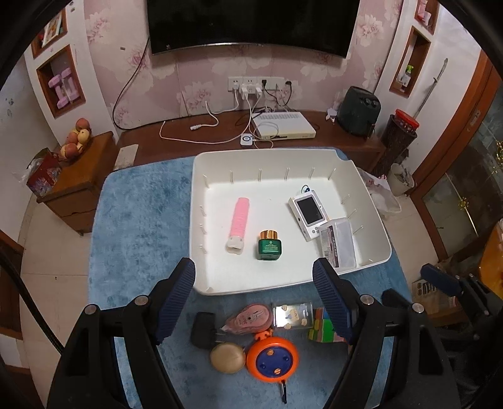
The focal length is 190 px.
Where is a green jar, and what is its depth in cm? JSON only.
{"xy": [268, 245], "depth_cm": 30.0}
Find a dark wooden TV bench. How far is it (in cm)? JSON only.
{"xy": [175, 149], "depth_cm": 88.4}
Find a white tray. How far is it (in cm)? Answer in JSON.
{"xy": [201, 176], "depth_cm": 35.7}
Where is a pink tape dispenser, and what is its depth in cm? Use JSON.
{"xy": [251, 321], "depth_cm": 25.1}
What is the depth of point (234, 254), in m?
0.33
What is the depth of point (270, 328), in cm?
25.5
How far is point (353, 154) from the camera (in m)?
1.07
